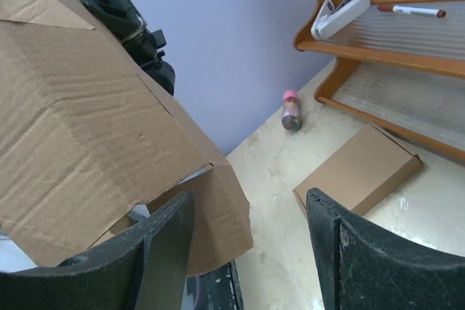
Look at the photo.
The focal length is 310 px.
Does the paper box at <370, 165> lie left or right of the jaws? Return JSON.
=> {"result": "right"}
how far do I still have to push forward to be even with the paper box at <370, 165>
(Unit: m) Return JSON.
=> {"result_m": 0.240}
